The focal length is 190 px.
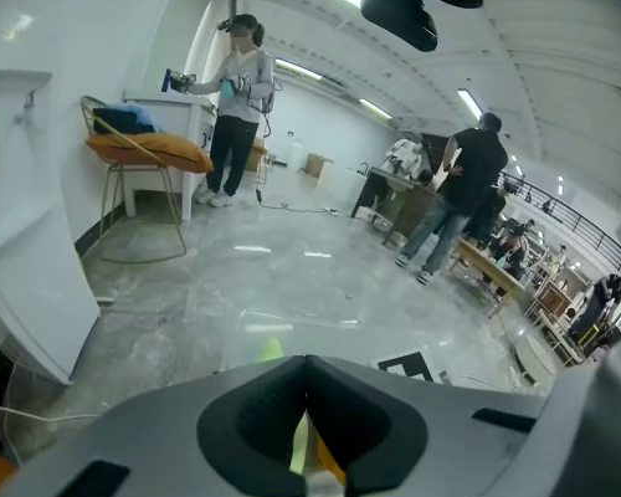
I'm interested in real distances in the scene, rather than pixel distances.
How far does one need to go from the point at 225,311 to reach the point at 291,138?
6258mm

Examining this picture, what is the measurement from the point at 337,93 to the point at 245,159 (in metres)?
5.62

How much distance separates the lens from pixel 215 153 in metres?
1.44

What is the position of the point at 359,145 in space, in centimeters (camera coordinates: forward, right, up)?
(602.2, 168.4, 352.3)

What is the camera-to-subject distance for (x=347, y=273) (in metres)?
1.32

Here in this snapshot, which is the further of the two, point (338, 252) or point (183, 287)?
point (338, 252)

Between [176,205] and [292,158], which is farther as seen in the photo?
[292,158]

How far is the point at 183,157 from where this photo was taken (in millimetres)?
687

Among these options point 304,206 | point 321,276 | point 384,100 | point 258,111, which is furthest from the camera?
point 384,100

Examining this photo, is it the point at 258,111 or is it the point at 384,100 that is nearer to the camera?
the point at 258,111

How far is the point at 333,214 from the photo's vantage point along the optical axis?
2673 mm

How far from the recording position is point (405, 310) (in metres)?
1.17

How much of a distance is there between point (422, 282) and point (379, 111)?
6204 mm

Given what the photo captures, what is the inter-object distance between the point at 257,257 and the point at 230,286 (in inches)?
12.43

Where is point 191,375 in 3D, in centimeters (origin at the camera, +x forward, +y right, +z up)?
(44.7, -36.7, -39.1)

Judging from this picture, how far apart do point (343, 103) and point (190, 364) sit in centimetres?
709.4

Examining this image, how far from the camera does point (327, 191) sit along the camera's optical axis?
166.80 inches

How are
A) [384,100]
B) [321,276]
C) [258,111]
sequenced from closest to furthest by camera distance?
1. [321,276]
2. [258,111]
3. [384,100]

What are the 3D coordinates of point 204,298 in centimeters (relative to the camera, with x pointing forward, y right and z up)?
(72.3, -45.5, -21.2)

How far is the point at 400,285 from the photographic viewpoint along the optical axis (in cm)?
147.0

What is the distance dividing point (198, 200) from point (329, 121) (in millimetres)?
5664

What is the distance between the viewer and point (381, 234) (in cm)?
264.1

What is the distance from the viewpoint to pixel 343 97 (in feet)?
16.95
